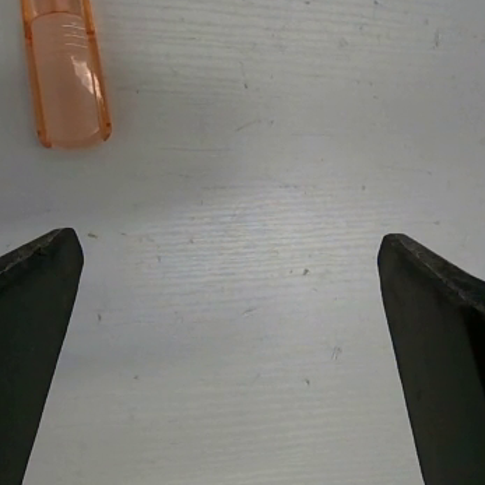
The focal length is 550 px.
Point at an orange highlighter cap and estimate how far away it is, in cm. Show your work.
Location: (59, 30)
Endpoints: (24, 31), (92, 22)
Apparent span = sqrt((92 - 24)^2 + (31 - 22)^2) = 69 px
Physical span ≈ 2.4 cm
Distance from the camera = focal length * physical span / apparent span = 550 * 2.4 / 69 = 19.1 cm
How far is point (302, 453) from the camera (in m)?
0.267
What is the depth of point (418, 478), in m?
0.287
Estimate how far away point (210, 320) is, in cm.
24.3
